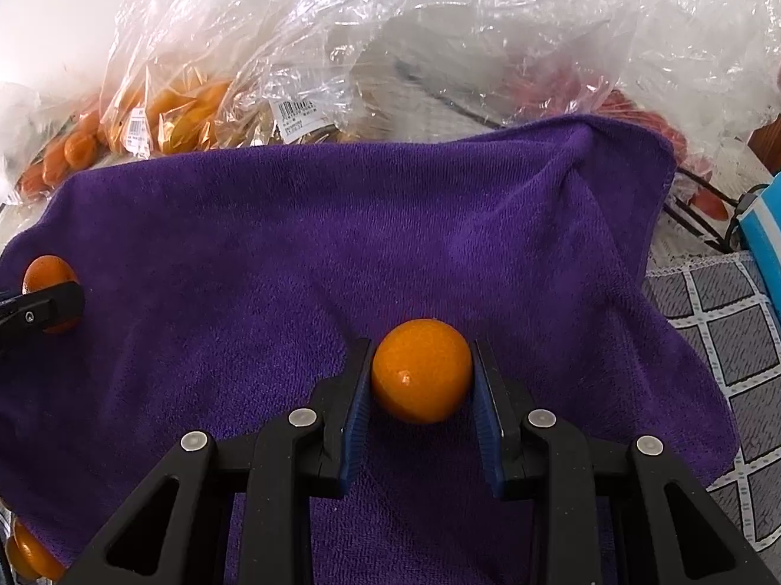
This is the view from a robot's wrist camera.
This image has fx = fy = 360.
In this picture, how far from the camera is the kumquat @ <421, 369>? 9.8cm
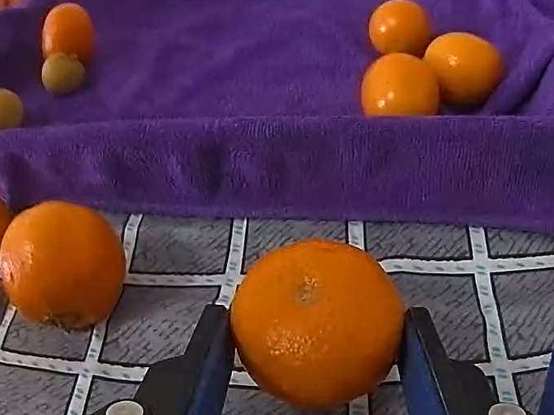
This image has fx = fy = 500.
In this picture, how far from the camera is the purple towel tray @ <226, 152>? 16.7cm
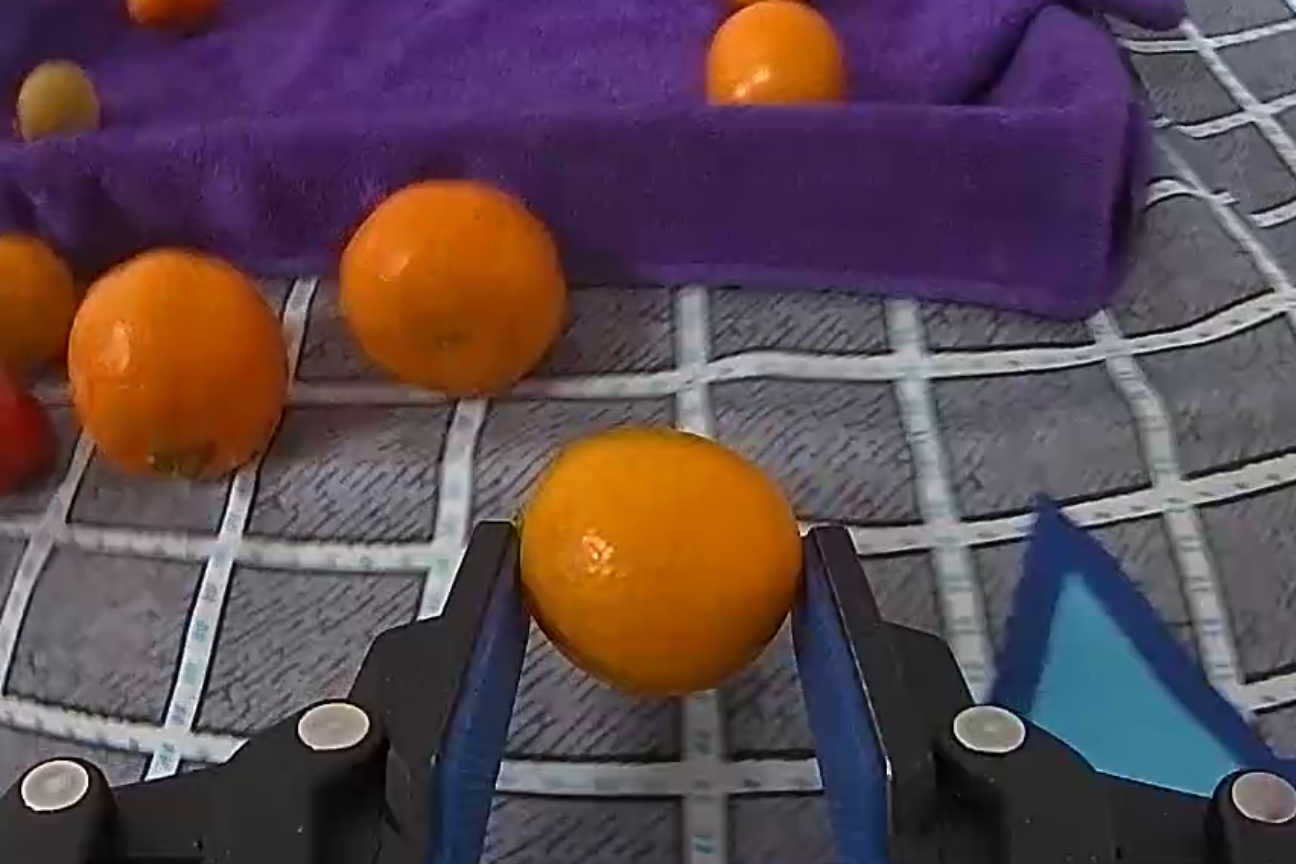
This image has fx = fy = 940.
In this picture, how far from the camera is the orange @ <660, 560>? 9.8cm
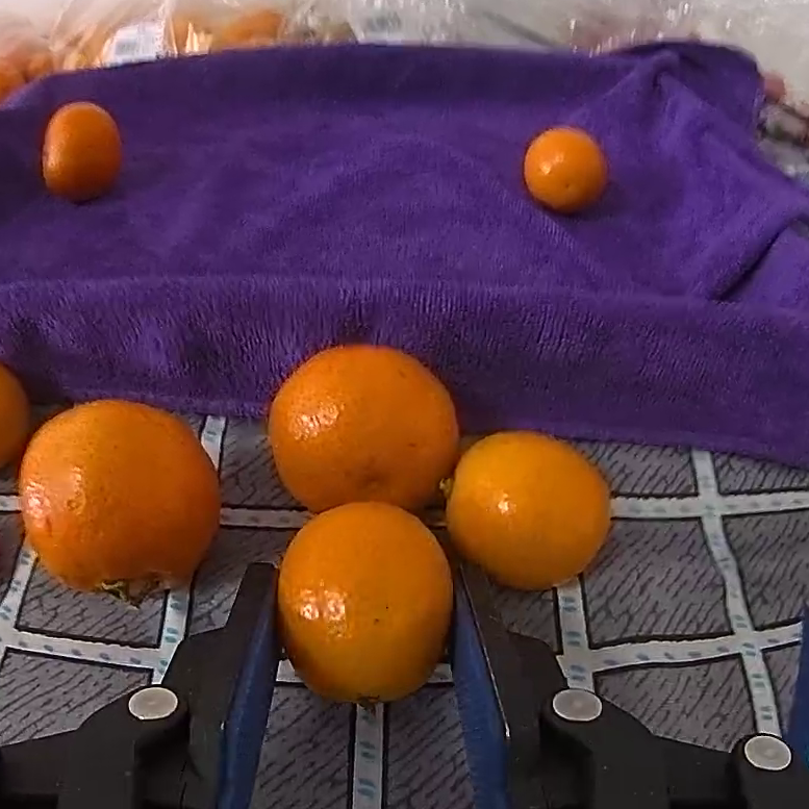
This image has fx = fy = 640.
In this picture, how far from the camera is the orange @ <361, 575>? 10.0cm
